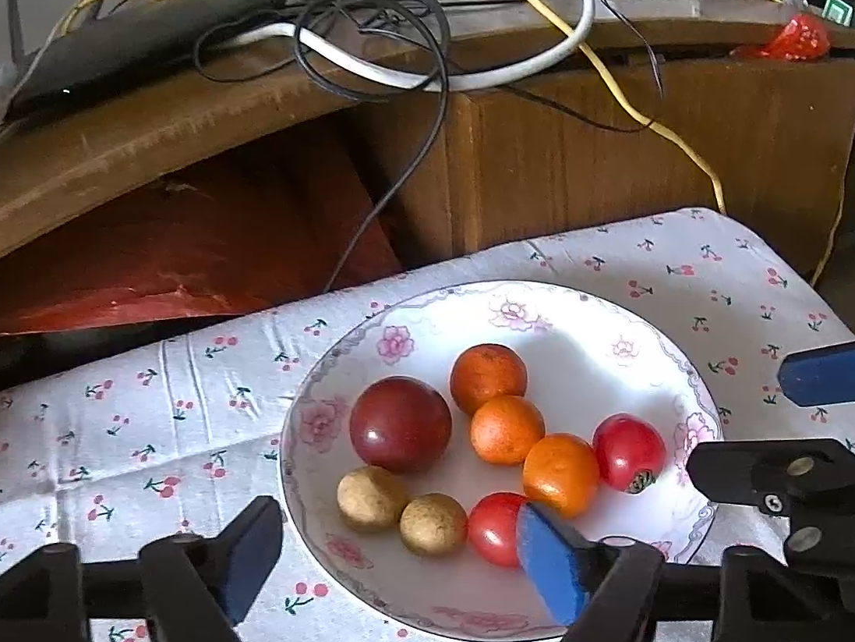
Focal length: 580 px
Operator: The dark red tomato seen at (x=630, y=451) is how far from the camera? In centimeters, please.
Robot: 21 centimeters
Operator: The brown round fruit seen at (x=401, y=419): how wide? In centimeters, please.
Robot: 4 centimeters
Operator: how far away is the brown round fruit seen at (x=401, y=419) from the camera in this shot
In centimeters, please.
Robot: 23 centimeters
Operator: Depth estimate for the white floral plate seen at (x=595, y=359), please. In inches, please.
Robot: 11 inches
